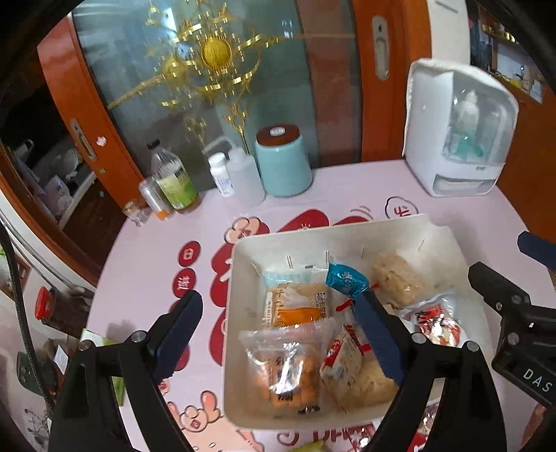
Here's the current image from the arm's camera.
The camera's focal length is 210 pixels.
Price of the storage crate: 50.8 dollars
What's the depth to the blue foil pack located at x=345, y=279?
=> 25.4 cm
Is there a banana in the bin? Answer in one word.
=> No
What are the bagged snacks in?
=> The bagged snacks are in a white bin.
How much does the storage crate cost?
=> The storage crate costs 50.8 dollars.
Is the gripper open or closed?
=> The gripper is open.
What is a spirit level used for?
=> A spirit level is used to check whether a surface is level or plumb.
